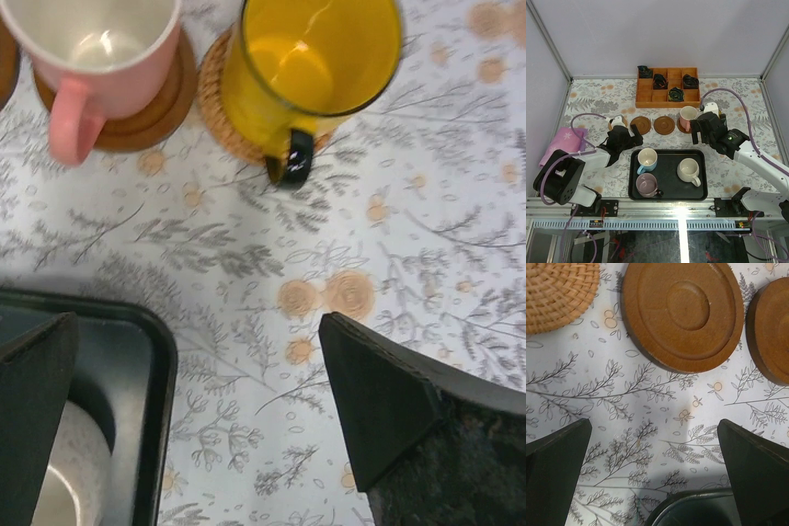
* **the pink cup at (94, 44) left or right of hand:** left
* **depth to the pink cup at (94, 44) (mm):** 280
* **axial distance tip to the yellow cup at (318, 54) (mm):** 219
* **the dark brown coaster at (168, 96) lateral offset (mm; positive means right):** -22
